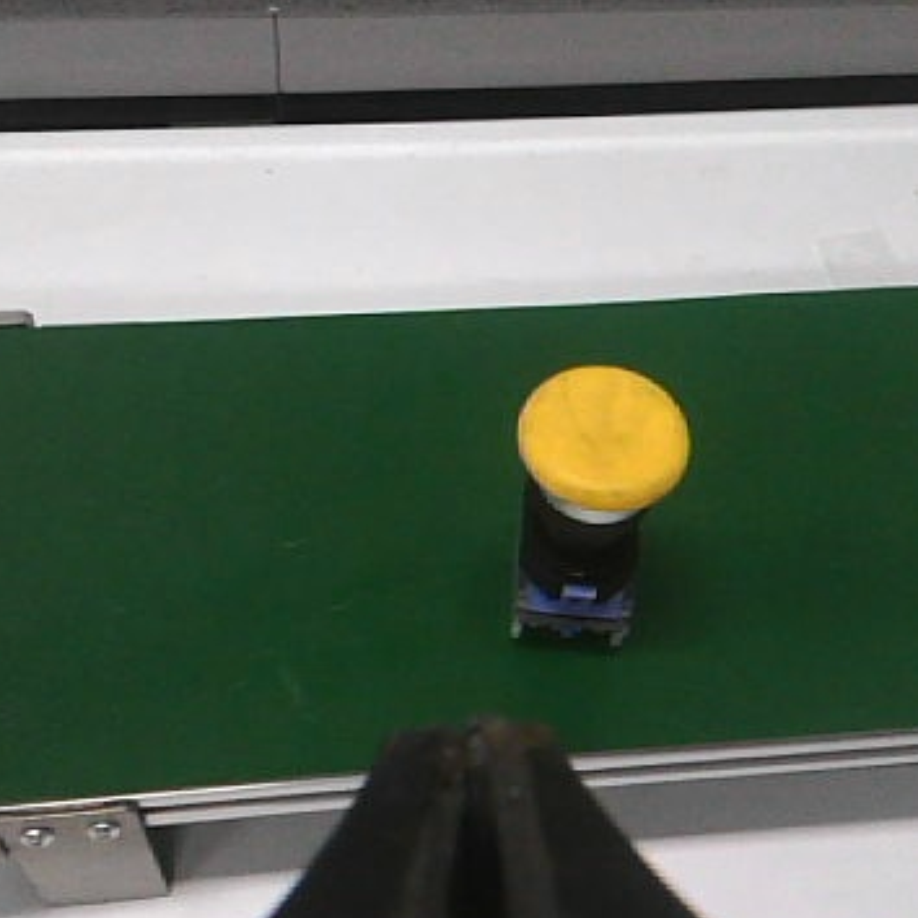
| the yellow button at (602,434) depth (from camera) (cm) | 28.1 |
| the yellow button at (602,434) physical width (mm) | 37 |
